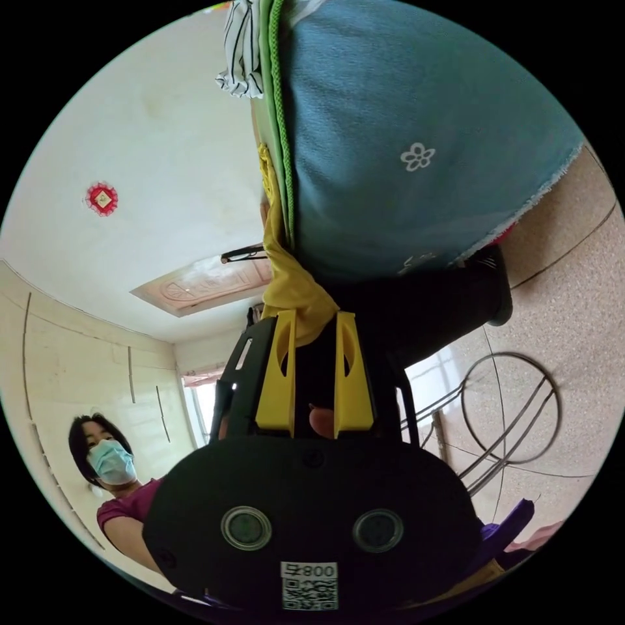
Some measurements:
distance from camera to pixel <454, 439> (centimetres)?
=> 116.4 cm.
